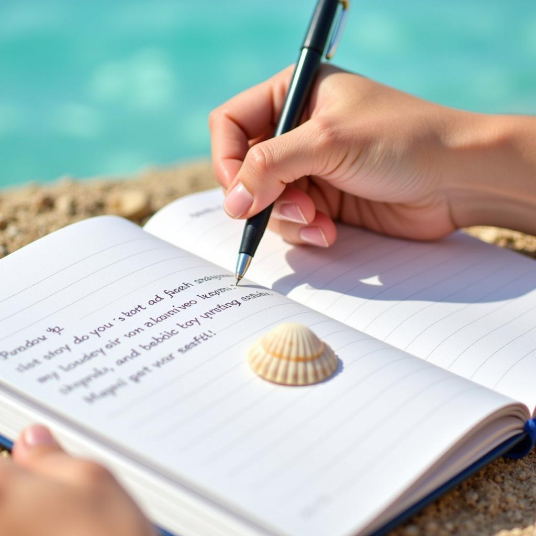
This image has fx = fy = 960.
Operator: How much distance separates the camera from the pebble at <129, 204>? No need to be exact.
Robot: 621mm
Operator: How long is it, the pebble at <129, 204>? No need to be exact.
Robot: 28mm
Operator: Okay, and how long is the seashell at <291, 356>? No need to be exact.
Robot: 36mm
